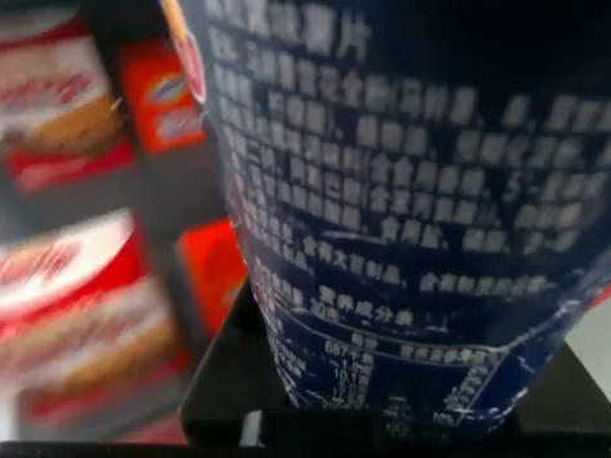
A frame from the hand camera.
Operator: Given pixel x=110, y=185 and pixel x=181, y=364, return the one closer to the camera.
a. pixel x=181, y=364
b. pixel x=110, y=185
Robot: a.
Operator: Given pixel x=136, y=392 and pixel x=105, y=153, return the one closer to the camera.
a. pixel x=136, y=392
b. pixel x=105, y=153
Robot: a.
Operator: Given pixel x=89, y=102 and pixel x=155, y=307, return the one closer to the camera.
a. pixel x=89, y=102
b. pixel x=155, y=307
Robot: b.
Operator: Would you say pixel x=119, y=368 lies more than 20 centimetres from where the camera is?
a. Yes
b. No
Robot: a.
Operator: What's the as-the-crow-flies distance from pixel x=119, y=368 to pixel x=110, y=185?
a. 33 centimetres
b. 13 centimetres
c. 21 centimetres
Robot: c.
Operator: Could you work out the distance between pixel x=136, y=392 and pixel x=89, y=102?
a. 25 centimetres
b. 10 centimetres
c. 15 centimetres
Robot: a.
